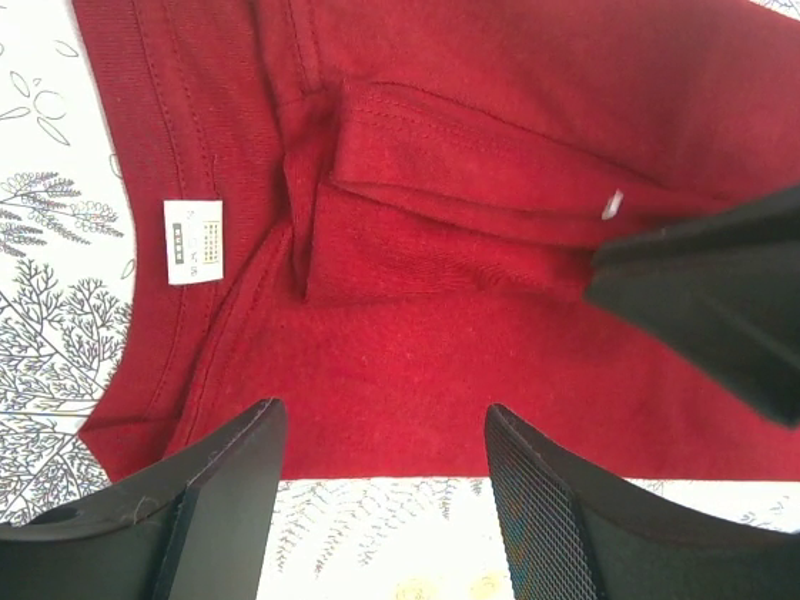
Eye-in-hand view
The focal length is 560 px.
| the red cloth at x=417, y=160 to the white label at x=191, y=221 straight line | 7 cm |
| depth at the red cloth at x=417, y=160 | 18 cm |
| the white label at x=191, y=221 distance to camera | 17 cm |
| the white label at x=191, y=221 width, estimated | 2 cm |
